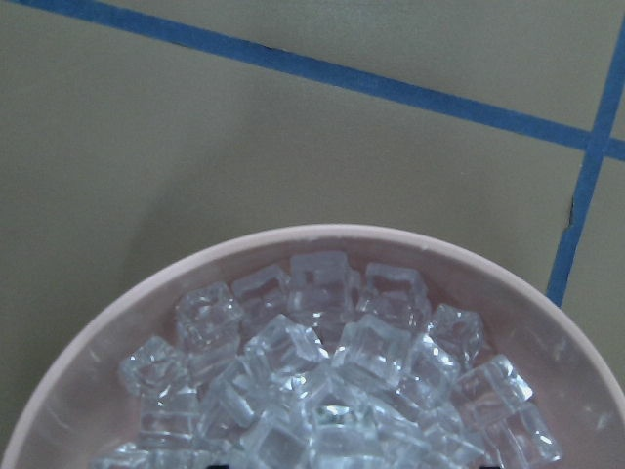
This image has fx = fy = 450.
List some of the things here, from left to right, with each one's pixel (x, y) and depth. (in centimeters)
- pink bowl: [80, 407]; 15.1 cm
- clear plastic cube: [370, 354]; 17.1 cm
- clear plastic cube: [397, 295]; 17.9 cm

